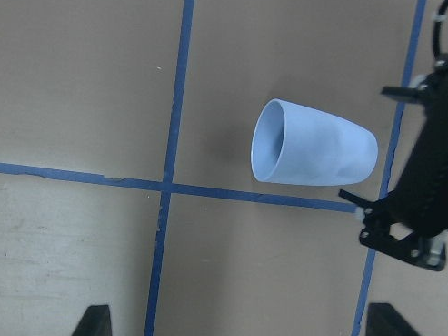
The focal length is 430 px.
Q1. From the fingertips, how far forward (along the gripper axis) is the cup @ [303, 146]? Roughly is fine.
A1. 0.23 m

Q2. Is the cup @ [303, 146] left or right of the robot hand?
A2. right

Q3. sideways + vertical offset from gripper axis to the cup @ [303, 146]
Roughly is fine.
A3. 0.07 m right / 0.05 m up

